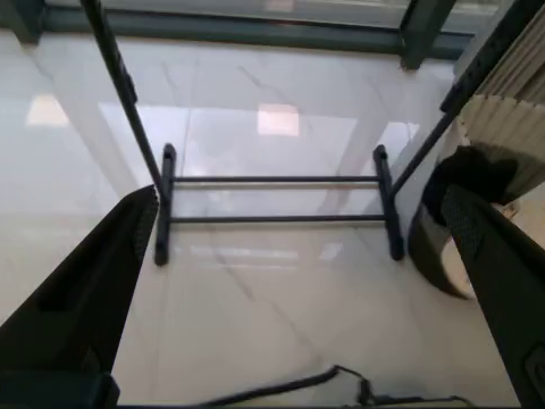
Input: Let me know how far beyond point (x=192, y=377) point (x=5, y=86) sits along the viewing direction. I need it in inches.
Output: Around 12.7 inches deeper.
Input: Which object, point (x=248, y=236) or point (x=449, y=36), has more distance to the camera?
Output: Point (x=449, y=36) is the more distant one.
Input: How far is it from point (x=449, y=36) over to point (x=410, y=384)? I need it in inches.
Output: I'd say 52.2 inches.
Input: is point (x=240, y=256) closer than 30 inches to the camera
Output: no
